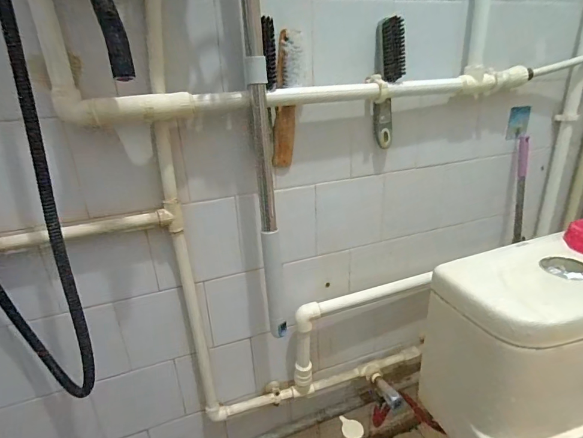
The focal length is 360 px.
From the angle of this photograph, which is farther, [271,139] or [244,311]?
[244,311]

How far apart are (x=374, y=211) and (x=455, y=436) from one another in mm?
413

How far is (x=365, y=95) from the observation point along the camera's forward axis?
0.593 meters

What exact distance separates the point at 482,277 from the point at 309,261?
307 mm

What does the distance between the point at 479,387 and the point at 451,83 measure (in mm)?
518

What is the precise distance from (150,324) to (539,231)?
3.133 ft

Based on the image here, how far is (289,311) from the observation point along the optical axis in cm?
71.3

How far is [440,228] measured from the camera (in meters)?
0.809

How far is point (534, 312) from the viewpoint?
469mm

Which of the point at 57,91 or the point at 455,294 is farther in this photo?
the point at 455,294

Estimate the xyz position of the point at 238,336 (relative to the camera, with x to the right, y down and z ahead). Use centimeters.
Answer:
(-10.6, 23.4, 70.8)

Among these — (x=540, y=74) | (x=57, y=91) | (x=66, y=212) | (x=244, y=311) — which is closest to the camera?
(x=57, y=91)

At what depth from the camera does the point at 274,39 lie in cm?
51.8

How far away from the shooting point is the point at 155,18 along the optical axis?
475 mm

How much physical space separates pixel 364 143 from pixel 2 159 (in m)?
0.560

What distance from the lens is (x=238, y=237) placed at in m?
0.638

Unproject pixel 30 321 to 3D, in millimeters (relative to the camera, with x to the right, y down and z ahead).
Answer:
(-395, 155, 537)

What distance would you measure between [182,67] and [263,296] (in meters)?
0.422

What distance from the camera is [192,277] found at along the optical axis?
0.612 metres

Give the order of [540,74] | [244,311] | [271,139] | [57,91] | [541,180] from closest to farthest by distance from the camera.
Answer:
[57,91], [271,139], [244,311], [540,74], [541,180]

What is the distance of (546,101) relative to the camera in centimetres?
79.6

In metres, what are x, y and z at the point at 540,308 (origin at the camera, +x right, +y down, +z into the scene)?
(0.333, 0.119, 0.475)
